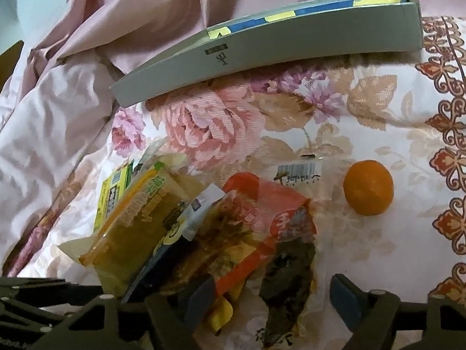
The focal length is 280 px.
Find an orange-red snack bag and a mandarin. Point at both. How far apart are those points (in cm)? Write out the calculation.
Orange-red snack bag: pixel (254, 223), depth: about 17.6 cm
Mandarin: pixel (368, 187), depth: about 16.8 cm
Gap across the image: about 7.6 cm
Depth gap = 17.6 - 16.8 = 0.8 cm
Distance = sqrt(gap across the image^2 + depth gap^2) = sqrt(7.6^2 + 0.8^2) = 7.6 cm
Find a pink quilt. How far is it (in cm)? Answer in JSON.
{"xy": [120, 11], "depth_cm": 31.0}
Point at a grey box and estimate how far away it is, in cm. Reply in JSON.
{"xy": [276, 48], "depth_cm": 18.7}
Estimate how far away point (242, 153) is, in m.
0.26
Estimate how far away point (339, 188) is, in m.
0.20
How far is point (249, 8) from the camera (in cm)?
43.7
